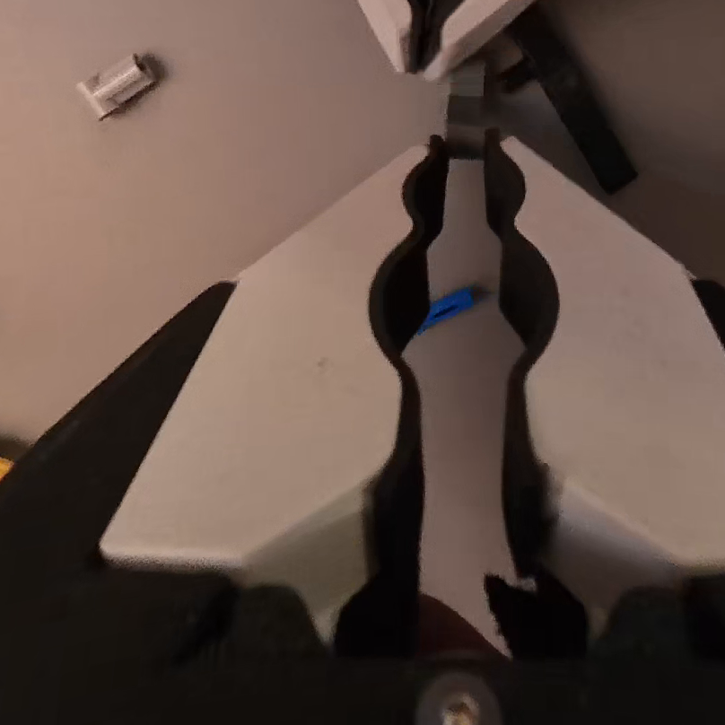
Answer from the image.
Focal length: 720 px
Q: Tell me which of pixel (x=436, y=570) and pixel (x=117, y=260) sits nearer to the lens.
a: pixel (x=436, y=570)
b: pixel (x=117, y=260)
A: b
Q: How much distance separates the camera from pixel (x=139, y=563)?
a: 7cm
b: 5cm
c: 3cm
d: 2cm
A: a
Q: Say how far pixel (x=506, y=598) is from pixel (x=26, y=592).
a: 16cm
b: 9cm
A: a
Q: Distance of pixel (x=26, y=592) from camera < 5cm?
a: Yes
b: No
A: b
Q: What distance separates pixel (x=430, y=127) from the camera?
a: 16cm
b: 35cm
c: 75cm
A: a
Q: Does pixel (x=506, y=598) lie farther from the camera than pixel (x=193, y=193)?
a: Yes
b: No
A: a
